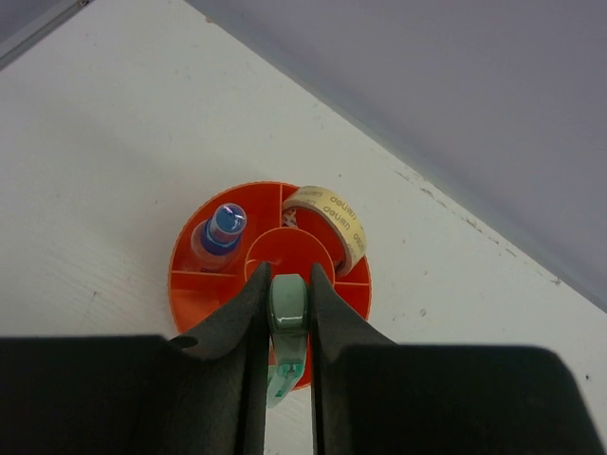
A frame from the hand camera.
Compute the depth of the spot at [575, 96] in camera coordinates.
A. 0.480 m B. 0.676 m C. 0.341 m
C
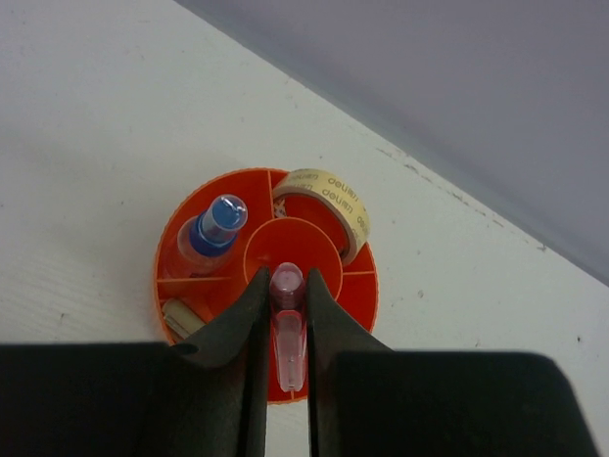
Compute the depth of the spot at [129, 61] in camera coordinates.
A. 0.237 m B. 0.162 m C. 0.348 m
C
